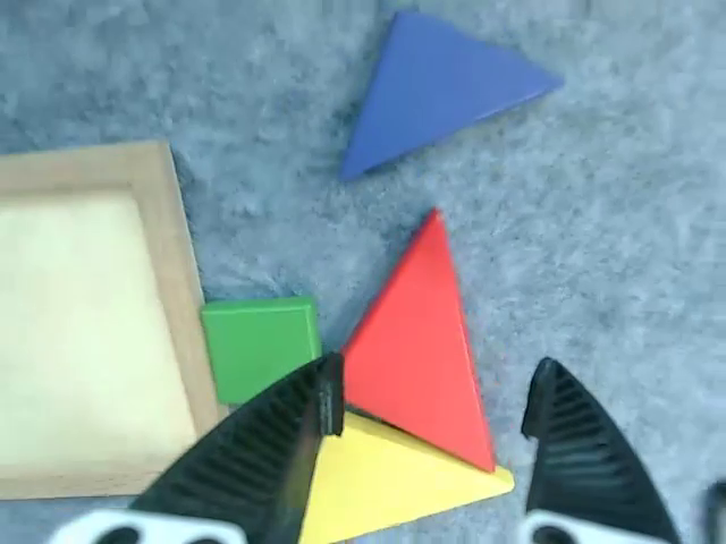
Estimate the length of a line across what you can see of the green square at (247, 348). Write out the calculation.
True size ≈ 3.6 cm
Edge pixels: (208, 356), (319, 335)
Size in the image = sqrt((319 - 208)^2 + (356 - 335)^2) = 113 px
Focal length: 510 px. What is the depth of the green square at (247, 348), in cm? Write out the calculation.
Distance from the camera = focal length * true size / size in the image = 510 * 3.6 / 113 = 16.2 cm
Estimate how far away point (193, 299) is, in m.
0.160
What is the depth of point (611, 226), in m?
0.152
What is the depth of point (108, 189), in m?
0.148
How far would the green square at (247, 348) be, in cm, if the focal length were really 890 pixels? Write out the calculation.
Distance from the camera = focal length * true size / size in the image = 890 * 3.6 / 113 = 28.4 cm
